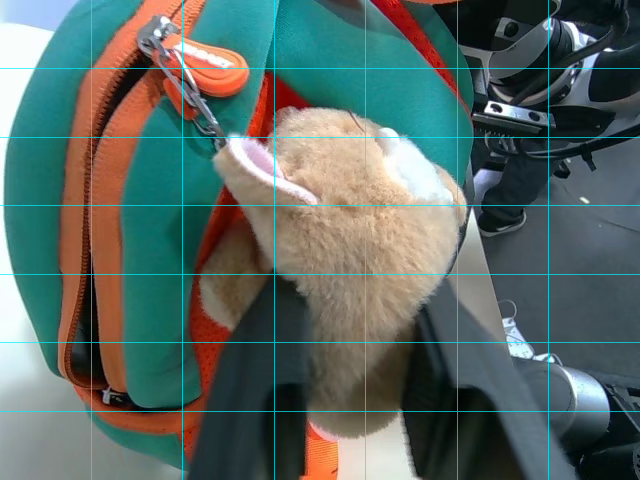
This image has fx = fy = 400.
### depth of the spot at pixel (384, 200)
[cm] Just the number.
7.4

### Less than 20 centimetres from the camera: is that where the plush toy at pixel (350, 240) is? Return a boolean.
true

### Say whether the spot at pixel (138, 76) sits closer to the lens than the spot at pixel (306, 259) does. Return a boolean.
false

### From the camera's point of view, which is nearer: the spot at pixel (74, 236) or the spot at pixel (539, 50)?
spot at pixel (74, 236)

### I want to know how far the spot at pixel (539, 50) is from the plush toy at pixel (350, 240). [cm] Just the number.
28.3

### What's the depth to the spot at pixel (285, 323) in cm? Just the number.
6.5

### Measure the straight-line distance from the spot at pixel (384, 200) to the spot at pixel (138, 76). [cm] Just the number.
7.5

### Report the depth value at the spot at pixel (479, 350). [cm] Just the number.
6.4

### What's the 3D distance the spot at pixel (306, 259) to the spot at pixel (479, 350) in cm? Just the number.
3.3

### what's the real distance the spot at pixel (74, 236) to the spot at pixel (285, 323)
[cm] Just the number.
8.2

